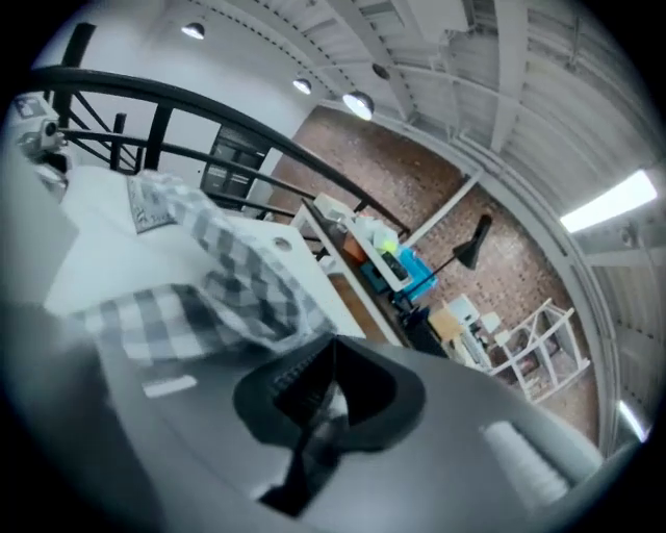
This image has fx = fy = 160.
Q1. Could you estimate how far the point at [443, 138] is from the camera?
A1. about 215.9cm

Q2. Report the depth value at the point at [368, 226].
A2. about 65.2cm

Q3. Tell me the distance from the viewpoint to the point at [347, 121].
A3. about 353.5cm

